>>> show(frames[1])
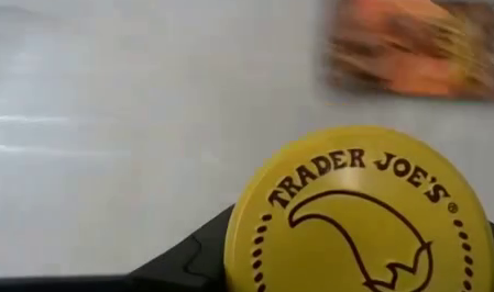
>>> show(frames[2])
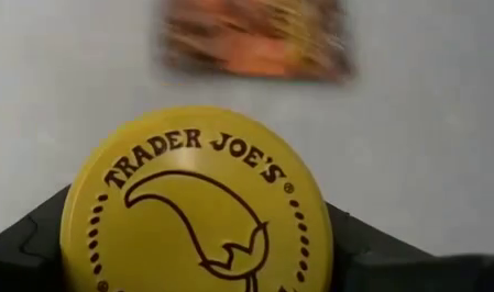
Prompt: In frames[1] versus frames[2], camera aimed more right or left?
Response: Left

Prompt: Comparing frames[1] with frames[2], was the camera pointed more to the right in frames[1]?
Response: No

